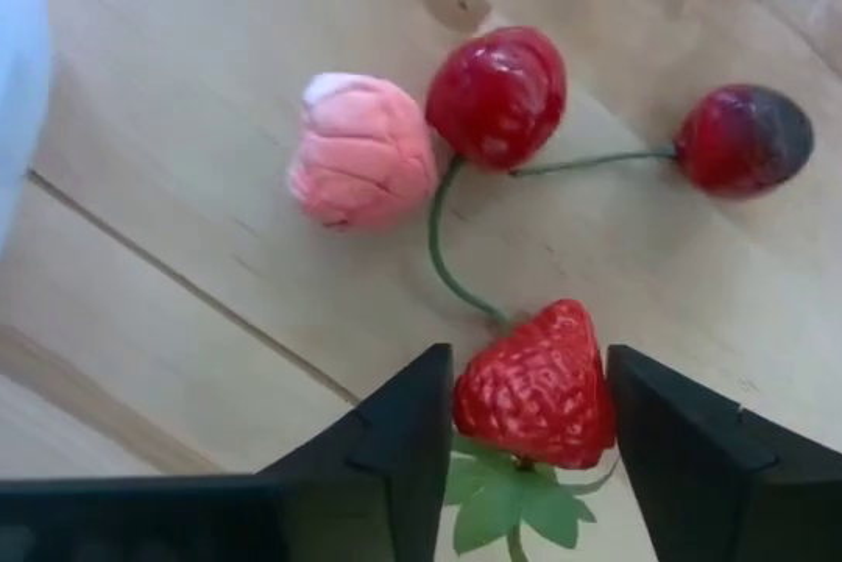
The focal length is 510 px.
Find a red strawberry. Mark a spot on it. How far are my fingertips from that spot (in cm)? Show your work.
Where the fingertips would meet: at (544, 365), depth ≈ 10.9 cm
Red strawberry: at (534, 408), depth ≈ 9.5 cm
Ahead = object depth − fingertip depth = 9.5 − 10.9 = -1.4 cm
Right of the fingertips ≈ -0.3 cm
Down from the fingertips ≈ 0.6 cm
Distance = √(ahead² + right² + down²) = √((-1.4)² + (-0.3)² + 0.6²) = 1.6 cm
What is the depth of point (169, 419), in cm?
11.9
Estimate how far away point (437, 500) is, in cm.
8.4
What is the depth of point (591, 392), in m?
0.098
